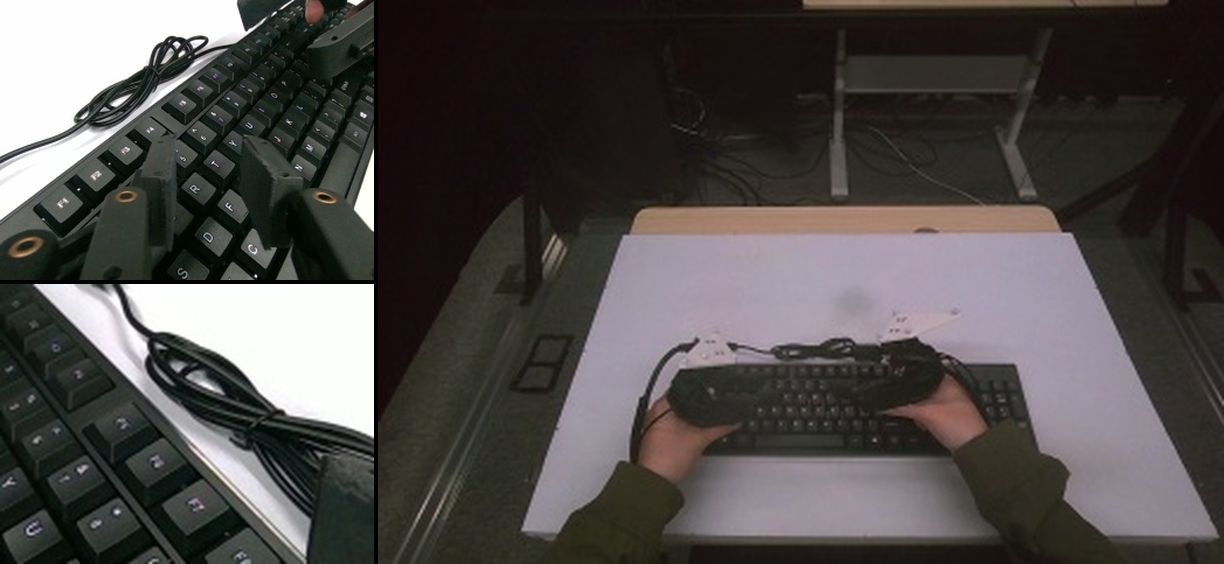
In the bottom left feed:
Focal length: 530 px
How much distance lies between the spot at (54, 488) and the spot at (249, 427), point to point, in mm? About 65 millimetres
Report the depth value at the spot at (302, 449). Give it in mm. About 175 millimetres
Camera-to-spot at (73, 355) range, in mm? About 189 millimetres
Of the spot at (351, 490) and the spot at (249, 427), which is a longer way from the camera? The spot at (249, 427)
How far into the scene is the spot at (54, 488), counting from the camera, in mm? About 150 millimetres
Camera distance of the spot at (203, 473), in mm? About 153 millimetres
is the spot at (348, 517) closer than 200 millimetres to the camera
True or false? True
